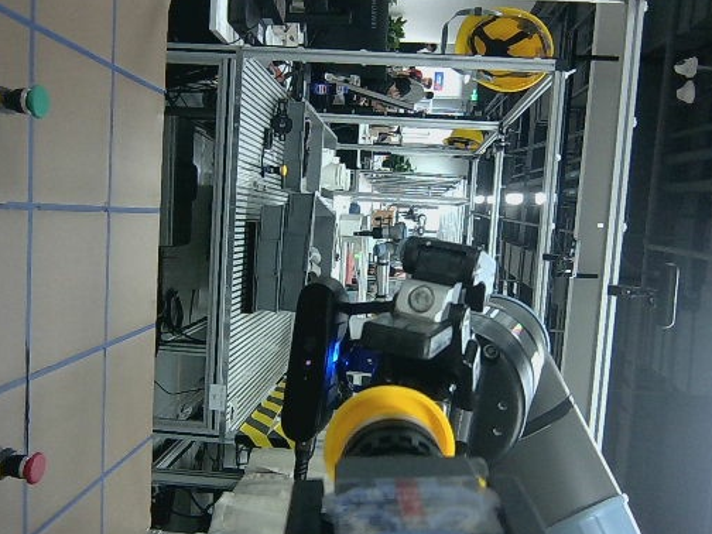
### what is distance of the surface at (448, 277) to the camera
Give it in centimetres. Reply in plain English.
Along the camera's viewing axis, the surface at (448, 277) is 25 cm out.

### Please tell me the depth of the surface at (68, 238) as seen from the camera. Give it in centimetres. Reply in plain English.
Measured from the camera, the surface at (68, 238) is 100 cm away.

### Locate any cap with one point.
(386, 428)

